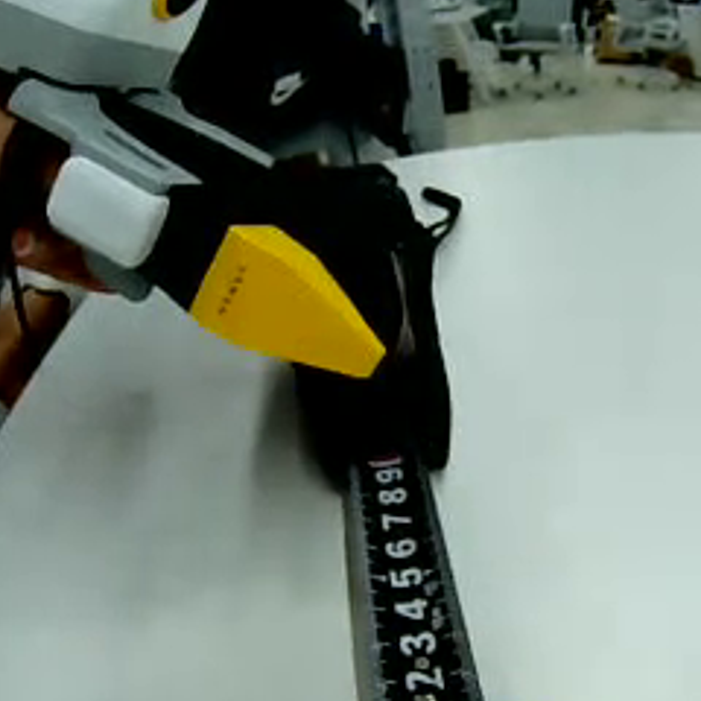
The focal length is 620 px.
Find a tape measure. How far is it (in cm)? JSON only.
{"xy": [422, 690], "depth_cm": 11.6}
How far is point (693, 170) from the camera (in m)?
0.429
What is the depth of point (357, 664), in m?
0.156
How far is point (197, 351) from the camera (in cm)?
29.6
